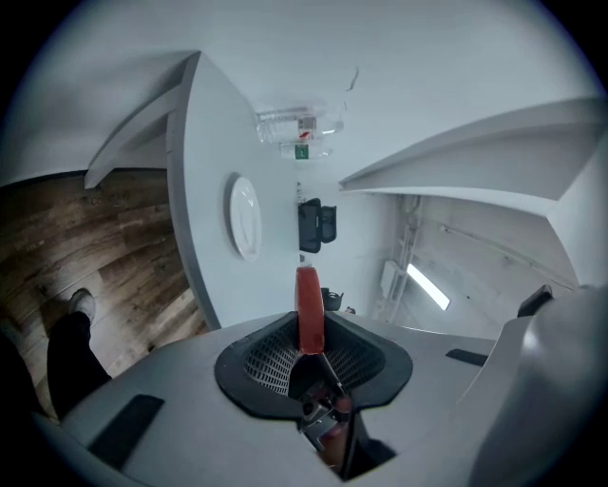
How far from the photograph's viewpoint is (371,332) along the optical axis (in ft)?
0.229

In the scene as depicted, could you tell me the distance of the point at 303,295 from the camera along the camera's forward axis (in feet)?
0.342

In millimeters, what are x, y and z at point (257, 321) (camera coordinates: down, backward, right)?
(52, -85, -32)

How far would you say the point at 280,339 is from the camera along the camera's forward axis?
0.268 feet

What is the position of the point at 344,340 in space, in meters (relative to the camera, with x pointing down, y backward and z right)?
(0.060, -0.078, 0.024)

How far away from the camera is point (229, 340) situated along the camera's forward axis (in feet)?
0.208

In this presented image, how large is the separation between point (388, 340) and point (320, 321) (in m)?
0.049

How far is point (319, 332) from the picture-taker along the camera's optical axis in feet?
0.309

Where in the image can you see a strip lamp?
(427, 286)

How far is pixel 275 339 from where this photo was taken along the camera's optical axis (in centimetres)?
7.6

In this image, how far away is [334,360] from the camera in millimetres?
86

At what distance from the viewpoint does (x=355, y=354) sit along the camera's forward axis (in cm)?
6.8
